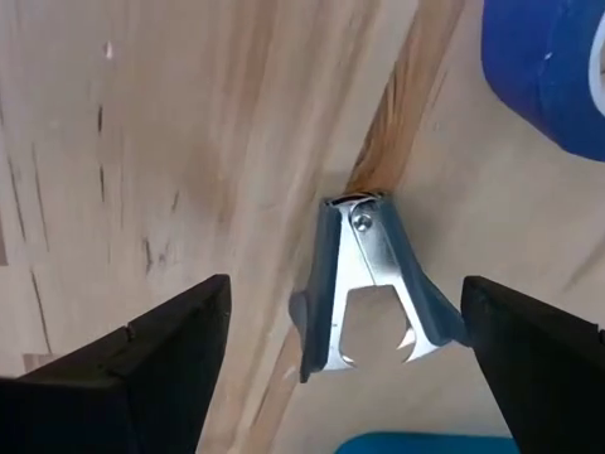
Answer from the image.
Camera distance of the spot at pixel (453, 370)?
(A) 12.1 centimeters
(B) 18.6 centimeters
B

I'd like the distance from the camera to the spot at pixel (468, 61).
(A) 9.9 centimeters
(B) 20.7 centimeters
(C) 4.8 centimeters
(D) 43.0 centimeters
A

Depth-wise, the spot at pixel (387, 241) or the spot at pixel (54, 52): which comes first?
(A) the spot at pixel (54, 52)
(B) the spot at pixel (387, 241)
A

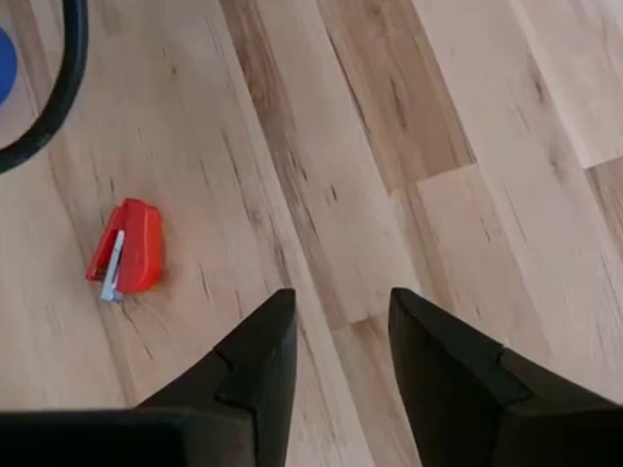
Camera distance of the spot at pixel (596, 163)?
(A) 21.2 centimeters
(B) 13.6 centimeters
A

I'd like the distance from the camera to the spot at pixel (452, 74).
(A) 21.8 centimeters
(B) 34.1 centimeters
A

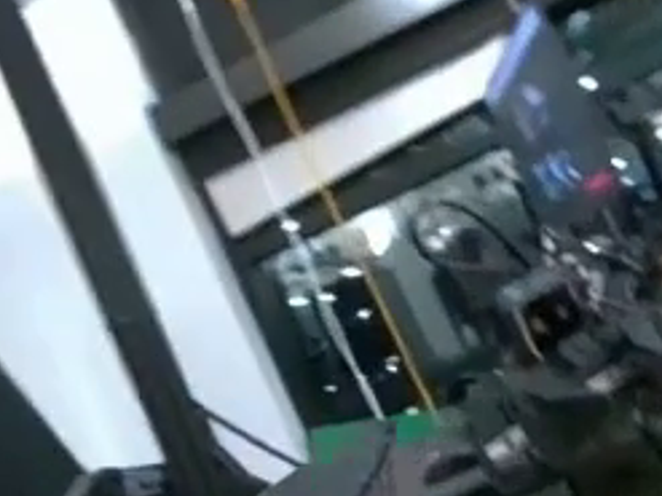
Camera distance of the spot at pixel (255, 175)?
(A) 62.1 centimeters
(B) 119.8 centimeters
(C) 445.9 centimeters
(D) 231.1 centimeters
C

I'd like the distance from the camera to the spot at pixel (191, 250).
(A) 269.8 centimeters
(B) 417.0 centimeters
B

